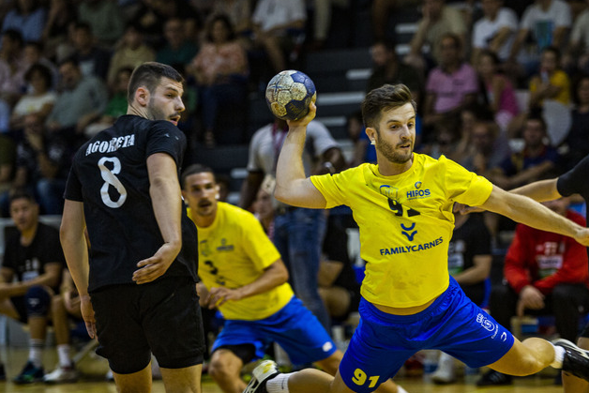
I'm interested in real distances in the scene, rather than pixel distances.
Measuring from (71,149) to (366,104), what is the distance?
2008 centimetres

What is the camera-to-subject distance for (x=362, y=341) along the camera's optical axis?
1029cm

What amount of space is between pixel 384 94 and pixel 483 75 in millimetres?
17064

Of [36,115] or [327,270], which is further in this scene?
[36,115]

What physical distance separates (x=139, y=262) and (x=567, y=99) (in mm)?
17230

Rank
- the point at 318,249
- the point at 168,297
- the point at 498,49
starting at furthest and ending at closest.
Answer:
the point at 498,49
the point at 318,249
the point at 168,297

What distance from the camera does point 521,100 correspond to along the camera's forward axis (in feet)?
88.6

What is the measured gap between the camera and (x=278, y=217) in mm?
20370

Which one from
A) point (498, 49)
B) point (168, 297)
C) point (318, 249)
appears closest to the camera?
point (168, 297)

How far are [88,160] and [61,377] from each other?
1353cm

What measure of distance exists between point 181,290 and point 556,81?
16794 millimetres

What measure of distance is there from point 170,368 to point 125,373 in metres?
0.24

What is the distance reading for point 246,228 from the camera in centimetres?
1473

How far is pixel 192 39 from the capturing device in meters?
31.1

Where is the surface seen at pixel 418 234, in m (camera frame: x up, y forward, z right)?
(-0.18, 10.09, 0.58)

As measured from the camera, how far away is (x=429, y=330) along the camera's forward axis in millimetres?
10237

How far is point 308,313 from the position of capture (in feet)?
47.7

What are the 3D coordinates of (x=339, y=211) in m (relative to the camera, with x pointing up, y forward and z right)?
(-0.16, 23.23, 0.48)

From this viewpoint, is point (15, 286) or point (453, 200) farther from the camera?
point (15, 286)

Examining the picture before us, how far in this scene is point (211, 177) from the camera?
580 inches

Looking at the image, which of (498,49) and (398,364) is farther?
(498,49)

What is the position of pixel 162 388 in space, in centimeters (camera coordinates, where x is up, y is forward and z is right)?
(-191, 2144, -131)

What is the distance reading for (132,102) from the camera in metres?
10.0
